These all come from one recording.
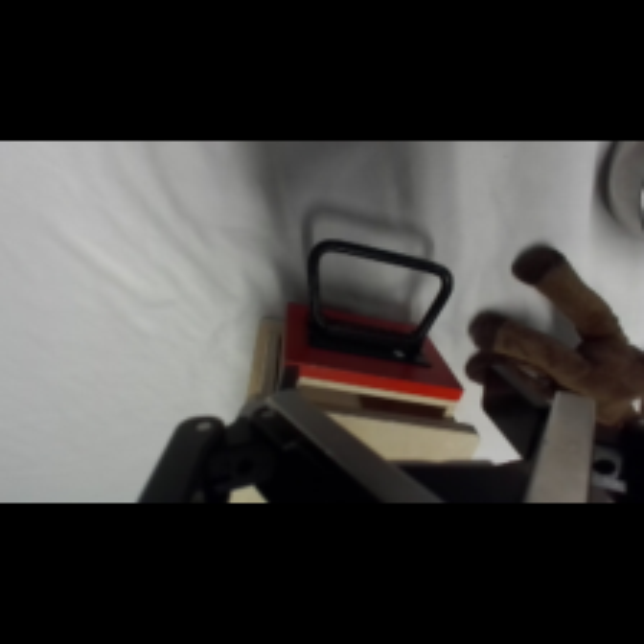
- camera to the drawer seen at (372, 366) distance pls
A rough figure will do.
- 232 millimeters
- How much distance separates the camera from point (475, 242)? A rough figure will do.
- 280 millimeters
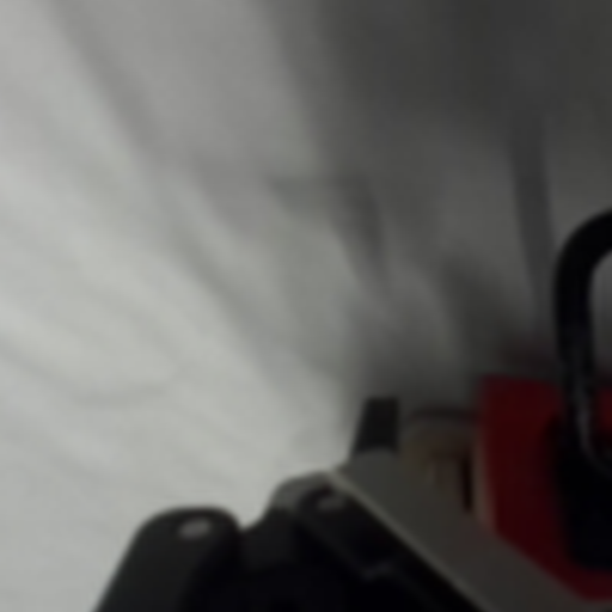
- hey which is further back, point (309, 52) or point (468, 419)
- point (468, 419)
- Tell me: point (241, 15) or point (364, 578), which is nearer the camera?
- point (364, 578)
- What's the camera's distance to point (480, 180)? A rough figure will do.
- 181 millimeters
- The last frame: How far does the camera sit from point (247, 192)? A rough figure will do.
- 194 millimeters
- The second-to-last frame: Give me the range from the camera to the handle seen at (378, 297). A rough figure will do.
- 296 millimeters
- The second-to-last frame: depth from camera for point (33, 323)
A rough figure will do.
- 289 millimeters
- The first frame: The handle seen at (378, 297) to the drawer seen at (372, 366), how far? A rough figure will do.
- 84 millimeters
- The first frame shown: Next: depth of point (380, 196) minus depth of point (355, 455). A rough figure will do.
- 177 millimeters
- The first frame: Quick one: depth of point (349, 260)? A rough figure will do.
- 281 millimeters
